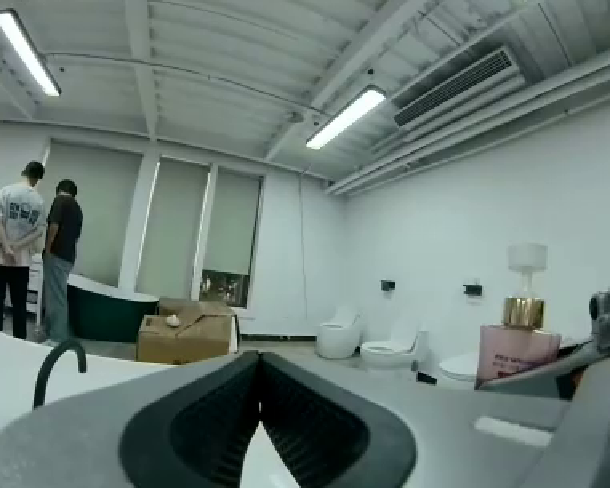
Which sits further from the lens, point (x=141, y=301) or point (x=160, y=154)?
Point (x=160, y=154)
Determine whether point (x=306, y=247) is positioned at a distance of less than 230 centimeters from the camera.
Nope
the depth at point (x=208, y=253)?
About 345 centimeters
